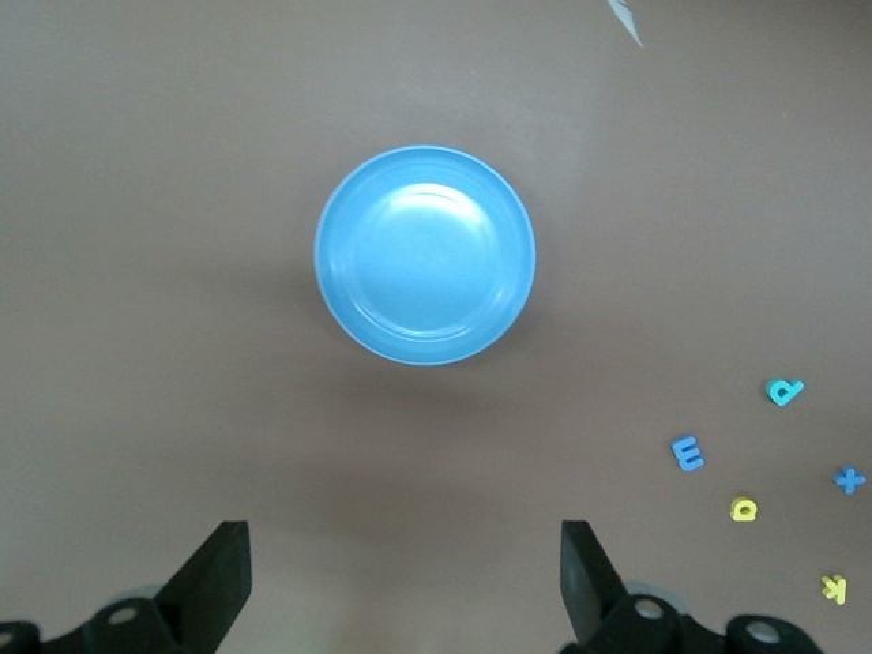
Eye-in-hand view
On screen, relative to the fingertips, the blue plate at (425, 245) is higher.
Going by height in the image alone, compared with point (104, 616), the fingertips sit higher.
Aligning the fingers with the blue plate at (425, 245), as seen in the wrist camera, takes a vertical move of 11 centimetres up.
